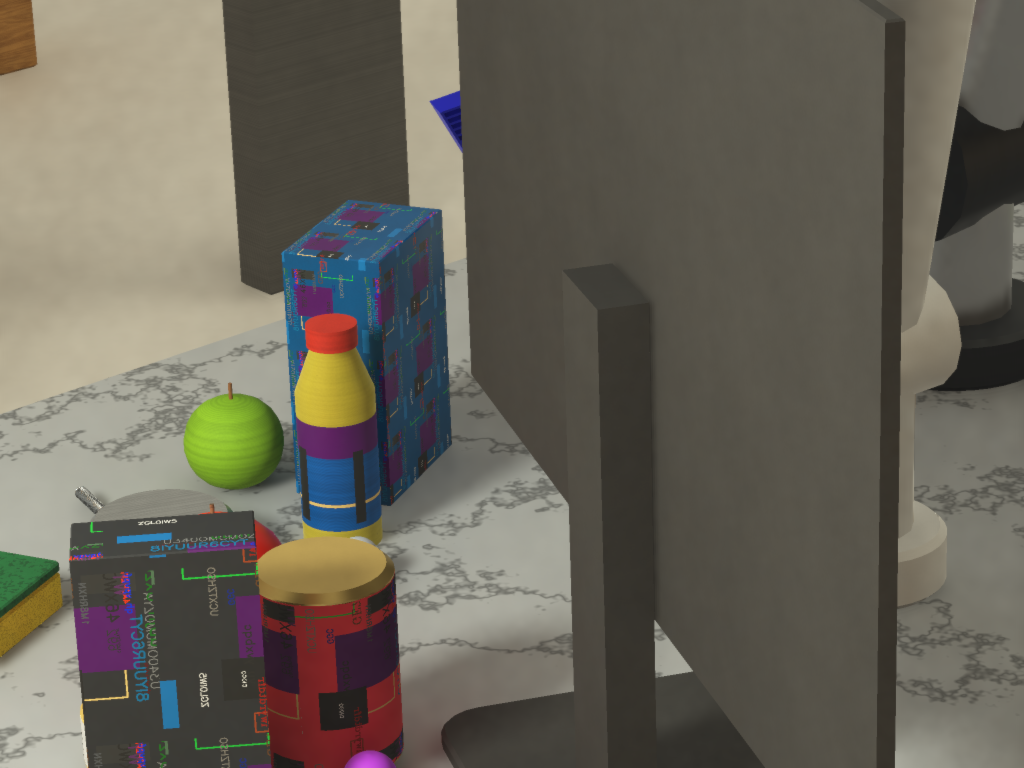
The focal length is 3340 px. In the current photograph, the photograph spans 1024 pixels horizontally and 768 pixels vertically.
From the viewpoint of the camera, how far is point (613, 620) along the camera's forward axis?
1599 millimetres

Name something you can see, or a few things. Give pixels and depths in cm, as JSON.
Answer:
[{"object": "can", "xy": [330, 652], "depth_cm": 166.6}]

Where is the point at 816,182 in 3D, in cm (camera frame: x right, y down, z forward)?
(11.9, -7.9, 130.7)

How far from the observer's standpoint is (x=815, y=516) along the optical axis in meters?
1.36

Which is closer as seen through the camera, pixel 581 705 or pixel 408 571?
pixel 581 705

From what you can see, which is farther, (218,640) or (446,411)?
(446,411)

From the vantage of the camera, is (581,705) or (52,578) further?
(52,578)

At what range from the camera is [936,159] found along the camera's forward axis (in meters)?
1.76

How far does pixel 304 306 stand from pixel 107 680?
16.83 inches

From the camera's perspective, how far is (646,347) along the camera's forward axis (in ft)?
5.09

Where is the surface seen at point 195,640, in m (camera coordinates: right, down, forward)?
(-0.152, 0.123, 1.601)

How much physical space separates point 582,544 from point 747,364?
225mm

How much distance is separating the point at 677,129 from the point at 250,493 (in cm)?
63.8

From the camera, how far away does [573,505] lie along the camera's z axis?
5.327 ft

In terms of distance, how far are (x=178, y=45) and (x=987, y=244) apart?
2980 mm

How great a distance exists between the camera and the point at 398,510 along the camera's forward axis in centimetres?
200.7

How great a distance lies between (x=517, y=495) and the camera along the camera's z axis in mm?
2021

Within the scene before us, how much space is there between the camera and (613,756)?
1.63 metres
